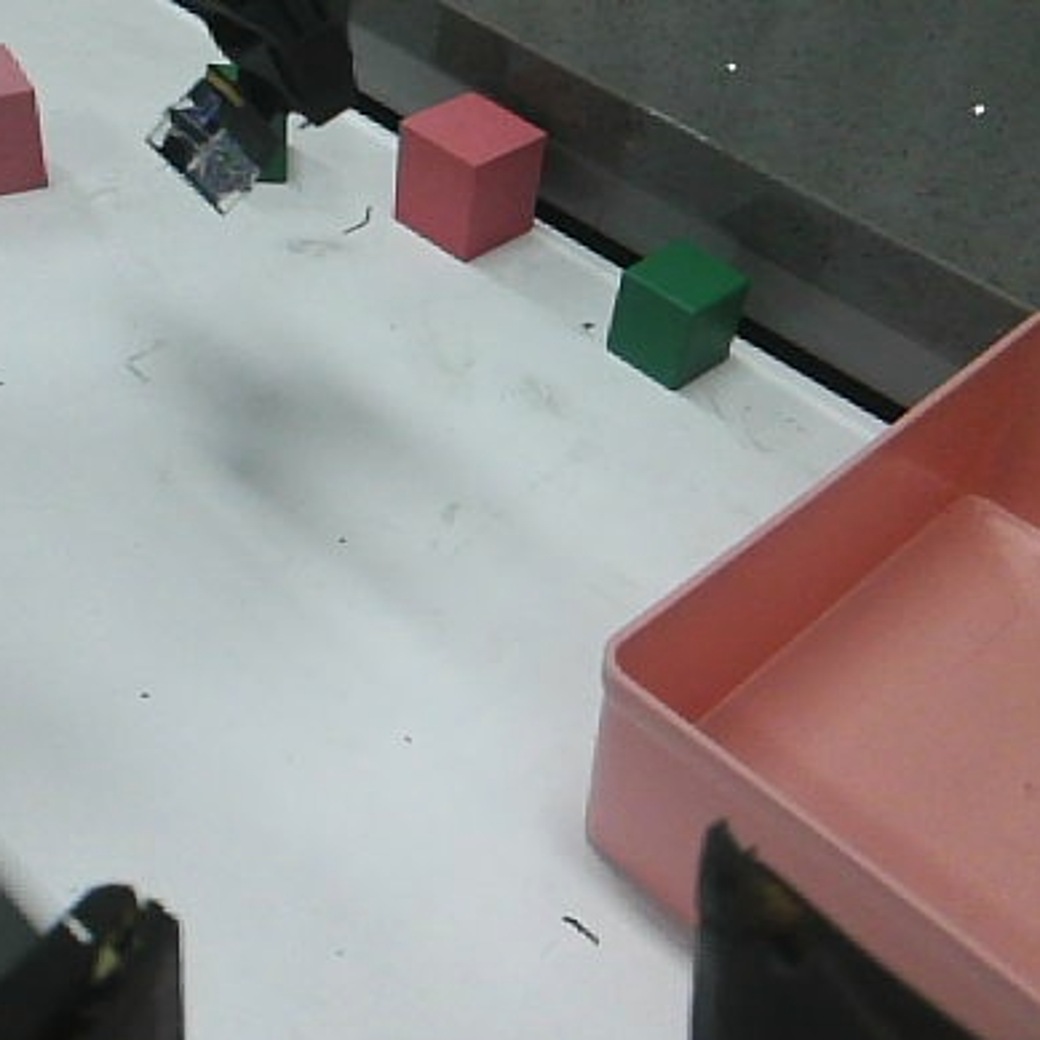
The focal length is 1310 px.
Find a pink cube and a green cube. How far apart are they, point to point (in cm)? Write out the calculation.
Pink cube: at (469, 180), depth: about 71.5 cm
Green cube: at (683, 295), depth: about 66.1 cm
Offset in the image plane: about 12.9 cm
Depth offset = 71.5 - 66.1 = 5.4 cm
Distance = sqrt(offset in the image plane^2 + depth offset^2) = sqrt(12.9^2 + 5.4^2) = 14.0 cm
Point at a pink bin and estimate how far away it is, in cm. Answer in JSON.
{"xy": [966, 693], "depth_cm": 55.9}
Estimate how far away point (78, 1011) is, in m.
0.089
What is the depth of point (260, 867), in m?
0.483
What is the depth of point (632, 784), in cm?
45.2
